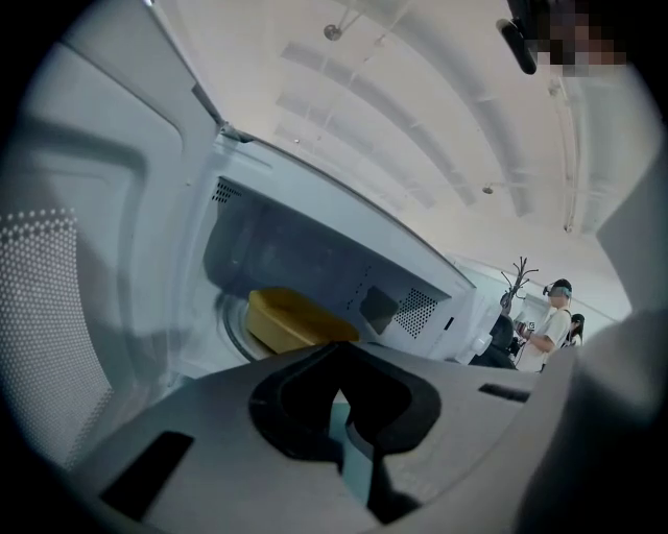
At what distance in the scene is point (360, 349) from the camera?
94 millimetres

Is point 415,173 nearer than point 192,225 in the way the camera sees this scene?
No

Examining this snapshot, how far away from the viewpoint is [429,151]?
8.499 feet

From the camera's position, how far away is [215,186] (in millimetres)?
85

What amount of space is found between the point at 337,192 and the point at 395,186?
16.416 feet

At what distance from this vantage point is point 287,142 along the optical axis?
12.476 ft

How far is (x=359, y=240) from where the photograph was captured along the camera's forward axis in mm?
122

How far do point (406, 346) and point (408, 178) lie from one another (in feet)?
15.158

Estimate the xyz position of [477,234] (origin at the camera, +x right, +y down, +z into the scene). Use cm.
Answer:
(369.4, -84.2, 323.0)

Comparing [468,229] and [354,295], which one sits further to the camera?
[468,229]

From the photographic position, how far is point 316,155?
409.6cm

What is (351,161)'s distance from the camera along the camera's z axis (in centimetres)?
391.8

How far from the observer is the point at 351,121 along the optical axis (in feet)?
8.677

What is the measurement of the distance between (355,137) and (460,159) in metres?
2.354

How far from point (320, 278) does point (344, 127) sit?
4017mm

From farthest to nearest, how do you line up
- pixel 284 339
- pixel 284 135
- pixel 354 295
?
pixel 284 135 > pixel 354 295 > pixel 284 339

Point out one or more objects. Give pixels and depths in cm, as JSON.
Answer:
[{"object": "turntable", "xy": [232, 332], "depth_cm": 17.8}]

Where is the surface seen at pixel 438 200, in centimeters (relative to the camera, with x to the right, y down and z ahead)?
(296.3, -188.2, 384.0)
